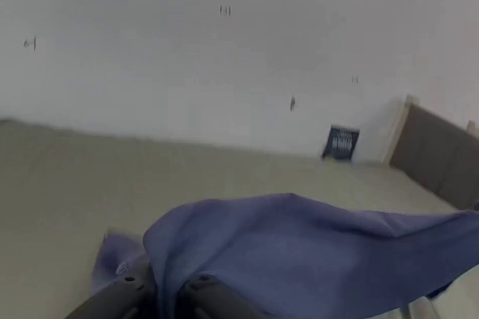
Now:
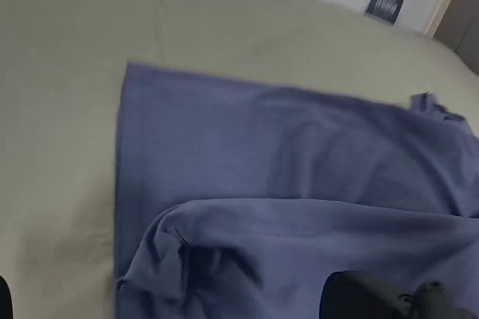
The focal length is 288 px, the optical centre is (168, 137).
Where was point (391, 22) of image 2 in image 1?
[348, 159]
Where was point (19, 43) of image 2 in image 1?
[13, 238]
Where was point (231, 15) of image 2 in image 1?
[189, 204]
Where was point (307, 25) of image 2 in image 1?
[258, 199]
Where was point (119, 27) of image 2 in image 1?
[94, 227]
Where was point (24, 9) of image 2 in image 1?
[15, 195]
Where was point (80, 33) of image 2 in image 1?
[63, 233]
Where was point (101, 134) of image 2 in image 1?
out of view
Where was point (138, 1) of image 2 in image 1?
[110, 193]
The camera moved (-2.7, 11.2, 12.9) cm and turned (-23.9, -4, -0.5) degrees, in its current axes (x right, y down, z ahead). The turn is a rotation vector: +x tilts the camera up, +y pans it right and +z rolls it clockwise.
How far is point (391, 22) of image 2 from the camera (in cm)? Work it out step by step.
In image 1: (348, 159)
Lens distortion: too large to triangulate
Estimated depth: about 89.2 cm
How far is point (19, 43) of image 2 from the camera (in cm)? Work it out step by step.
In image 1: (13, 238)
Lens distortion: too large to triangulate
Estimated depth: about 36.1 cm
